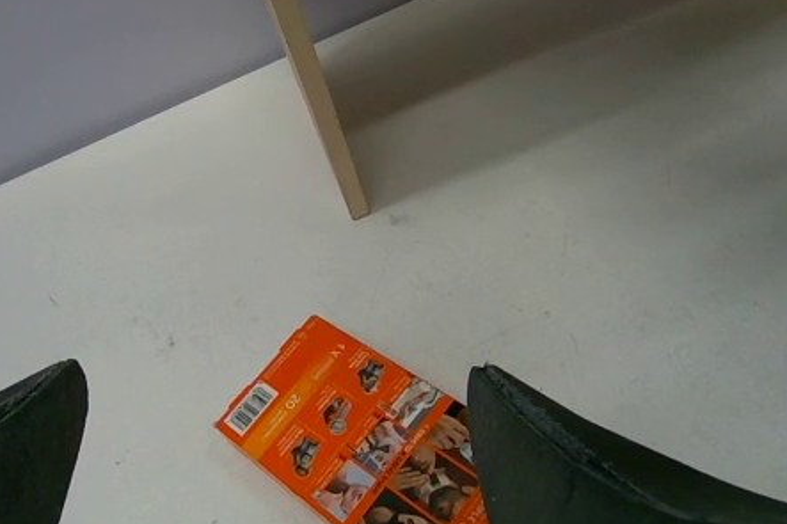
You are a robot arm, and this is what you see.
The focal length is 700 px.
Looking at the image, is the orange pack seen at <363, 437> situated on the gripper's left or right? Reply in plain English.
Compared with the jaws, the orange pack seen at <363, 437> is off to the right.

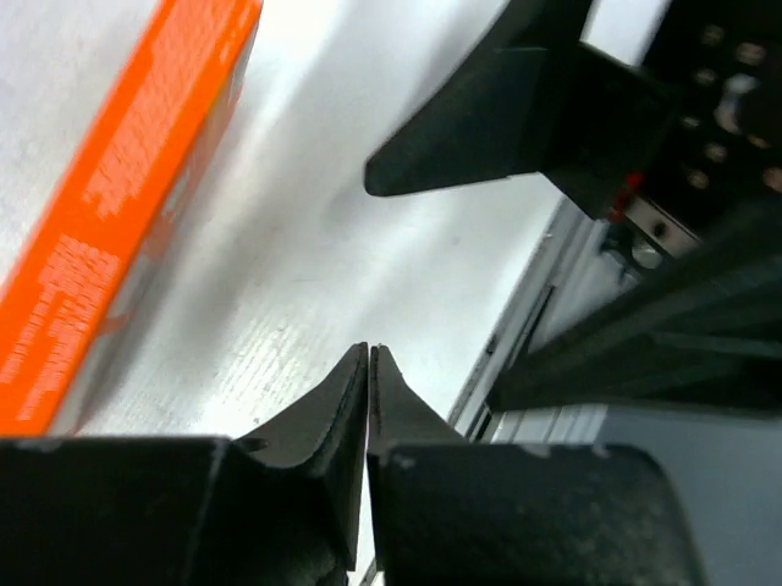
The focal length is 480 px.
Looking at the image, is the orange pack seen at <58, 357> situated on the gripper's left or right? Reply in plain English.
Compared with the jaws, the orange pack seen at <58, 357> is off to the left.

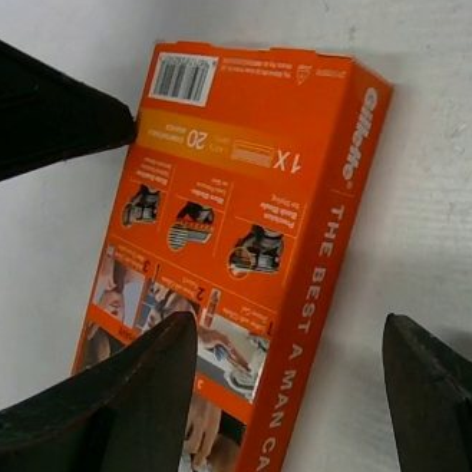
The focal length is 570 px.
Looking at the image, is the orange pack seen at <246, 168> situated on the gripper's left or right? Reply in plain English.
Compared with the jaws, the orange pack seen at <246, 168> is off to the left.

